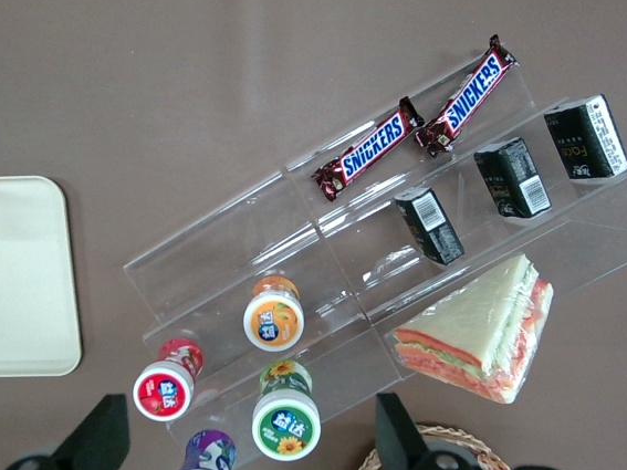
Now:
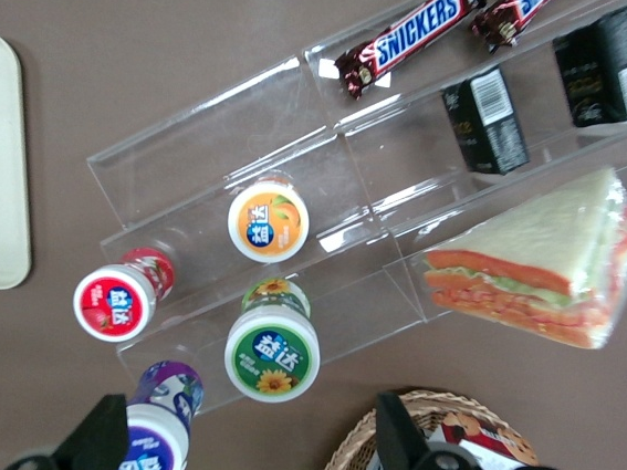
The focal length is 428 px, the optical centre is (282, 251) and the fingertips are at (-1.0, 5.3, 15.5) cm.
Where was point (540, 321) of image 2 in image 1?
[473, 384]
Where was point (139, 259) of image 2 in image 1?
[176, 351]
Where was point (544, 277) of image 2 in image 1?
[468, 356]
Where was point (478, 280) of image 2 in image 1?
[430, 354]
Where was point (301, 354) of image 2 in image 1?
[306, 424]
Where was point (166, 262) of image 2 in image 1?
[196, 348]
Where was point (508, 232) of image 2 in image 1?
[447, 317]
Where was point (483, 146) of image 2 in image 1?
[429, 244]
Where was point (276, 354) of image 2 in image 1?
[289, 425]
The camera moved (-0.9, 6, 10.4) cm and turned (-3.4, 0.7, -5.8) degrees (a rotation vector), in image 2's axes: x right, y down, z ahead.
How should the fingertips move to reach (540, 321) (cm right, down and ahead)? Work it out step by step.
In image 1: (473, 384)
Lens distortion: small
Without the rotation = (473, 384) rotated by (3.4, -0.7, 5.8) degrees = (451, 374)
Disparity in x = 451 − 540 = -89 px
Pixels from centre = 451 − 282 = 169 px
Depth = (focal length × move right − pixels from centre × move ahead) / disparity = (428 × (-0.9) − 169 × 10.4) / (-89) = (-385.2 − 1757.6) / (-89) = -2142.8 / (-89) = 24.1 cm
Right of the camera ≈ 14.7 cm
Down from the camera ≈ 4.0 cm
From the fingertips = (right, down, depth) − fingertips = (14.7, 4.0, 24.1) − (-1.0, 5.3, 15.5) = (15.7, -1.3, 8.6) cm
Between the fingers? no
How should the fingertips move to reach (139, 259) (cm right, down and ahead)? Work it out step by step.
In image 1: (176, 351)
Lens distortion: small
Without the rotation = (176, 351) rotated by (3.4, -0.7, 5.8) degrees = (163, 314)
Disparity in y = 314 − 259 = 55 px
Pixels from centre = 314 − 251 = 63 px
Depth = (focal length × move down − pixels from centre × move ahead) / disparity = (428 × 6 − 63 × 10.4) / 55 = (2568 − 655.2) / 55 = 1912.8 / 55 = 34.8 cm
Right of the camera = (x − centre x) × depth / focal length = (139 − 282) × 34.8 / 428 = -11.6 cm
Down from the camera = (y − centre y) × depth / focal length = (259 − 251) × 34.8 / 428 = 0.7 cm
From the fingertips = (right, down, depth) − fingertips = (-11.6, 0.7, 34.8) − (-1.0, 5.3, 15.5) = (-10.6, -4.6, 19.3) cm
Between the fingers? no
